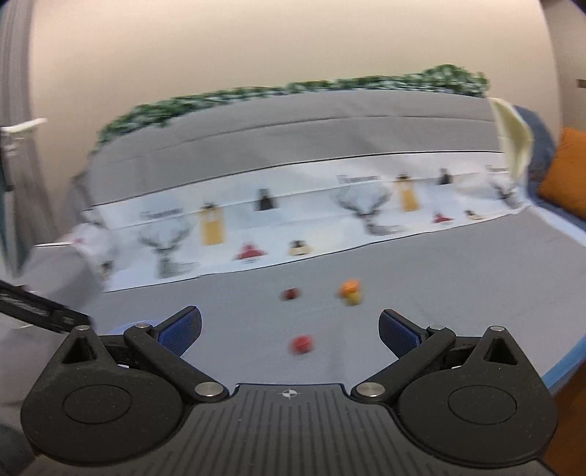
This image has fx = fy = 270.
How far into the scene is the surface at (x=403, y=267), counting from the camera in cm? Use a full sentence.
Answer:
From where the picture was taken, the surface at (x=403, y=267) is about 61.5 cm away.
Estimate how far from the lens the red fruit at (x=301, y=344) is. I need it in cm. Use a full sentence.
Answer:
The red fruit at (x=301, y=344) has a depth from the camera of 42.7 cm.
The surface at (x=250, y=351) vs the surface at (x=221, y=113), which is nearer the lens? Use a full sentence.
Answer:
Of the surface at (x=250, y=351) and the surface at (x=221, y=113), nearest the camera position is the surface at (x=250, y=351).
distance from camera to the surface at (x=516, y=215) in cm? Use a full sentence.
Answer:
The surface at (x=516, y=215) sits 75.0 cm from the camera.
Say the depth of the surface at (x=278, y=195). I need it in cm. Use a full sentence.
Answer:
The distance between the lens and the surface at (x=278, y=195) is 80.4 cm.
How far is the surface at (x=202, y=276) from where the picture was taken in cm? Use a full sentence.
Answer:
The photo places the surface at (x=202, y=276) at a depth of 71.2 cm.
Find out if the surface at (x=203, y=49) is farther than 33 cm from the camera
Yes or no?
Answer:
Yes
